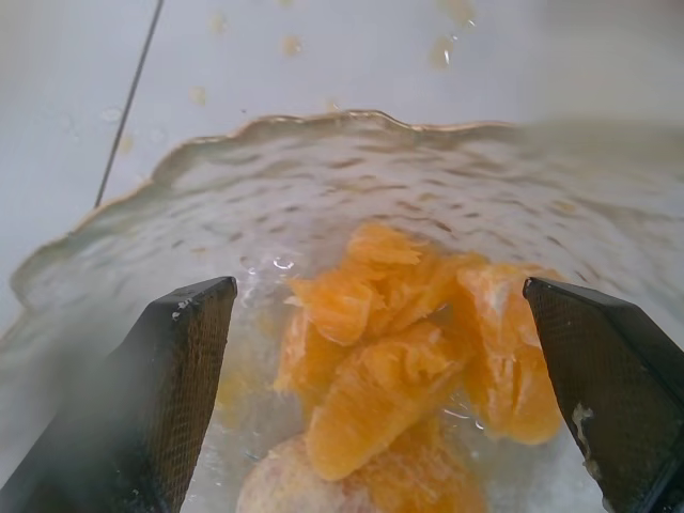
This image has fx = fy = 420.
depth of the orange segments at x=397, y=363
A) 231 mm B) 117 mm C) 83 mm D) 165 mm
B) 117 mm
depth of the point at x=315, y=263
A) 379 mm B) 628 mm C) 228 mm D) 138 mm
D) 138 mm
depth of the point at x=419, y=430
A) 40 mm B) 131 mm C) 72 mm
B) 131 mm
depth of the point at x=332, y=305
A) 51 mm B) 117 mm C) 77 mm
B) 117 mm
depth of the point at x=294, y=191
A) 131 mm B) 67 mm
A) 131 mm
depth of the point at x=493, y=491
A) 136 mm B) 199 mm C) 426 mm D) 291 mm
A) 136 mm
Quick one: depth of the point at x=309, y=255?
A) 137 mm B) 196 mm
A) 137 mm
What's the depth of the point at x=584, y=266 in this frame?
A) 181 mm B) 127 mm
B) 127 mm
